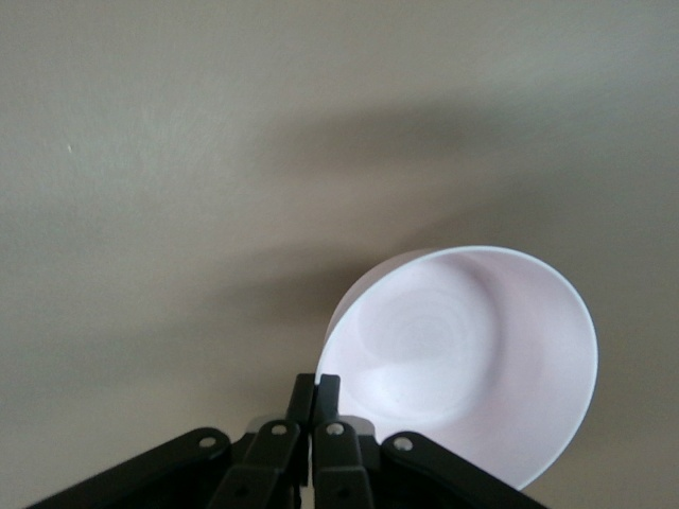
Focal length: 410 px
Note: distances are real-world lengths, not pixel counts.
The spot at pixel (x=526, y=205) and the spot at pixel (x=300, y=185) sit about 141 mm from each other.
The distance between the lens and the spot at pixel (x=141, y=346) is 258 mm.
The camera sees the spot at pixel (x=300, y=185) at a depth of 241 mm.
The picture puts the spot at pixel (x=137, y=485) at a depth of 92 mm.
The camera depth at the spot at pixel (x=526, y=205) is 257 mm.
In terms of distance to the camera, between the spot at pixel (x=320, y=406) and the spot at pixel (x=19, y=158) the larger belongs to the spot at pixel (x=19, y=158).
The spot at pixel (x=141, y=346) lies at a distance from the spot at pixel (x=19, y=158) of about 126 mm.
